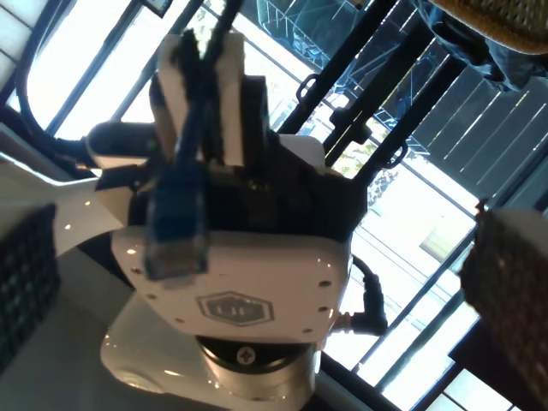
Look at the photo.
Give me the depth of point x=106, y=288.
7.8 ft
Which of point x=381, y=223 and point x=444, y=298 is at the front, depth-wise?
point x=444, y=298
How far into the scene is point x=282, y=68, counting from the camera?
9.6 ft
